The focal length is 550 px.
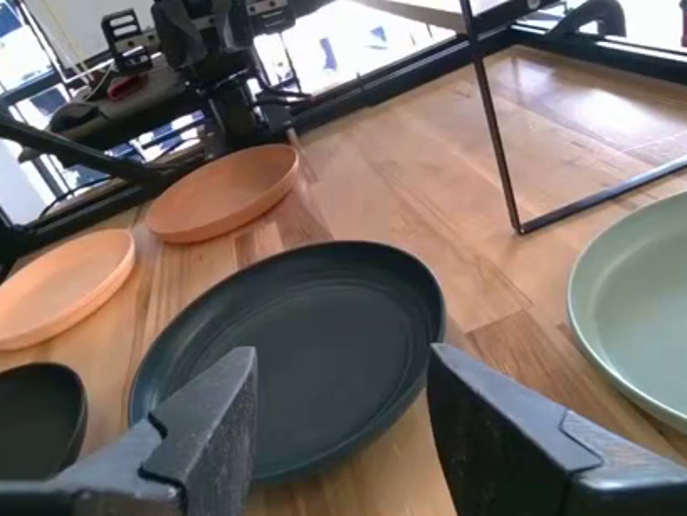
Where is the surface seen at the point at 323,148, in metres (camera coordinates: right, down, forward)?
(-0.025, -0.129, 0.655)

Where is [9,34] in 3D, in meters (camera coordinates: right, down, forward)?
(-1.807, -1.210, 2.806)

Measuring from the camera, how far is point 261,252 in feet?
1.60

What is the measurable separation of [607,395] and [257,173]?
0.48m

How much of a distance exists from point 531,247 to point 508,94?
293 mm

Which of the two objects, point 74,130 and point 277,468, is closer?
point 277,468

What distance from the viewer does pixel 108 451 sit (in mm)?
61

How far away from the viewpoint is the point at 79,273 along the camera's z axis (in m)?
0.59

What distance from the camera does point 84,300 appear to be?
0.49 meters

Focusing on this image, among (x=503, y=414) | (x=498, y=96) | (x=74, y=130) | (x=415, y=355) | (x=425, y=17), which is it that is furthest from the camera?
(x=74, y=130)

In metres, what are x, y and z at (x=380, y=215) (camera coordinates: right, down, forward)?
(0.030, -0.036, 0.475)

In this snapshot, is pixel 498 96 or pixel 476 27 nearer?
pixel 476 27

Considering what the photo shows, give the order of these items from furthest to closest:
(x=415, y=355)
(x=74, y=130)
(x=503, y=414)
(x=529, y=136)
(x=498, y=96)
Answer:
(x=74, y=130) > (x=498, y=96) > (x=529, y=136) > (x=415, y=355) > (x=503, y=414)

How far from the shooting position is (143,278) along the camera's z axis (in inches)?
20.74

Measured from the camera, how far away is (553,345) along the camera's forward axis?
29.7cm

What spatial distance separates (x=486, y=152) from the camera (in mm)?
509

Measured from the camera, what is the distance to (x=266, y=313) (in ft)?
1.27

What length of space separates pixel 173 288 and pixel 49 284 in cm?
20.8

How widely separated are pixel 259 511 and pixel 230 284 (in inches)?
6.92

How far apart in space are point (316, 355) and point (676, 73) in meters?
0.41

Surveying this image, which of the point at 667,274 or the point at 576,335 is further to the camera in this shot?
the point at 667,274

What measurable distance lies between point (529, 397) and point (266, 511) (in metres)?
0.22

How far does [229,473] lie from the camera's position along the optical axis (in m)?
0.08
